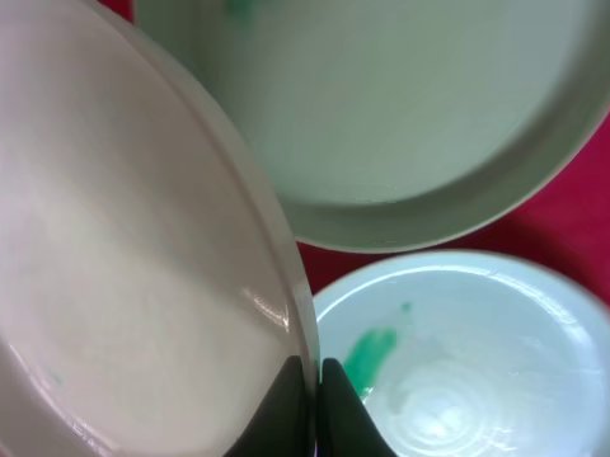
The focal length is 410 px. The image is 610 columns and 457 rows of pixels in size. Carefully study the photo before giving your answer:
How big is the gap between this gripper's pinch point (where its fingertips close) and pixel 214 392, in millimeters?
36

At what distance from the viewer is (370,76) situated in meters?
0.18

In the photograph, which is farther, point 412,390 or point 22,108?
point 412,390

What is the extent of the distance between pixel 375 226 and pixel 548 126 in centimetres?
8.5

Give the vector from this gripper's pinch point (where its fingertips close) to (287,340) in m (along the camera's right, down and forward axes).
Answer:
(-0.006, -0.007, 0.007)

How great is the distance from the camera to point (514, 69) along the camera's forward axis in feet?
0.56

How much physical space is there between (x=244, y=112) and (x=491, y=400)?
188mm

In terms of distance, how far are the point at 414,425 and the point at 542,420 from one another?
0.06m

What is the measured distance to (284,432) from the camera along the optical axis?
0.201 ft

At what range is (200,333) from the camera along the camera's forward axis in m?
0.11

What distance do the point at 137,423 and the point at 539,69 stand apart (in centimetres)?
20.2

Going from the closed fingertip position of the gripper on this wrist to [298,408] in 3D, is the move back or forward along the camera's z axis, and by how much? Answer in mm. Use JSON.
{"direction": "back", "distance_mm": 25}

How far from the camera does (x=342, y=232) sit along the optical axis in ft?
0.62

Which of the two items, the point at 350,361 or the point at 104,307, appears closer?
the point at 104,307

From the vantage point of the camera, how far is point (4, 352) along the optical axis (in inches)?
6.01

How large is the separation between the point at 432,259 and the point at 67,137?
0.15 meters

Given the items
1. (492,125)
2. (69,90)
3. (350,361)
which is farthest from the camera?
(350,361)

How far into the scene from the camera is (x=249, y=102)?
0.622 feet

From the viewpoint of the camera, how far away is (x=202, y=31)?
18.3 cm

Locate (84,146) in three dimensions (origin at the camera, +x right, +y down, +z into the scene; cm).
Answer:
(-5.8, -2.1, 10.8)

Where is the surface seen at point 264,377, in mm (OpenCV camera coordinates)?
(-10, 39, 108)

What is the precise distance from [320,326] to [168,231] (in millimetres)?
114

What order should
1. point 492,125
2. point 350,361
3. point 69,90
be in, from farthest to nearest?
point 350,361, point 492,125, point 69,90

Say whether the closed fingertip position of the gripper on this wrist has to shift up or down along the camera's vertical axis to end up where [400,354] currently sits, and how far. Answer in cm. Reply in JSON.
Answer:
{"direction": "down", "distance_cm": 2.9}

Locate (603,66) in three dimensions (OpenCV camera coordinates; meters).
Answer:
(0.123, -0.067, 0.166)

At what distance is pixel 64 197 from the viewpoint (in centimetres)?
11.6
